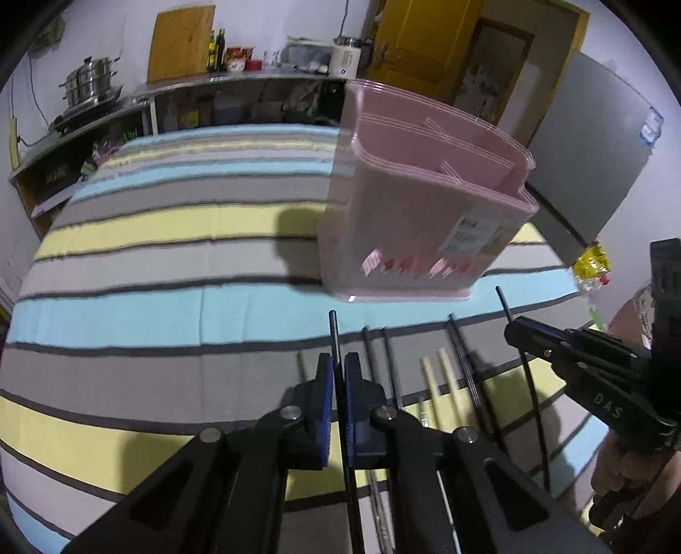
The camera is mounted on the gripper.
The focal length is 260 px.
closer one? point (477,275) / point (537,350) Point (537,350)
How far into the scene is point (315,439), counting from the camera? 7.1 cm
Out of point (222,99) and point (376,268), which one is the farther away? Point (222,99)
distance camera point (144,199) 22.0 cm
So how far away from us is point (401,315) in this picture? 20.0 cm
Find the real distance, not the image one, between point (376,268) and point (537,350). 12.7 cm
